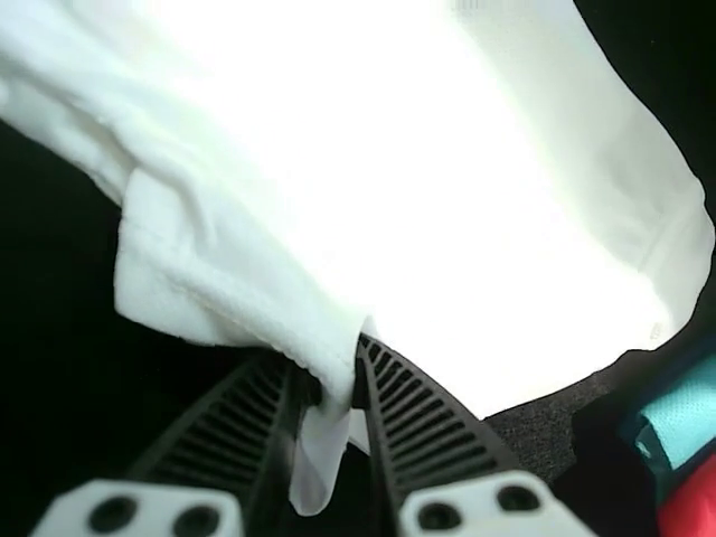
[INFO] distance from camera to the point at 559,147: 6.8 in
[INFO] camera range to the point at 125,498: 3.0 in
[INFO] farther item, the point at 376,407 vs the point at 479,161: The point at 479,161
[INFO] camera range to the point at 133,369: 6.5 in
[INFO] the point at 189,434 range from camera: 3.7 in
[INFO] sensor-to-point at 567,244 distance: 7.1 in
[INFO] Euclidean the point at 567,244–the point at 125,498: 6.2 in
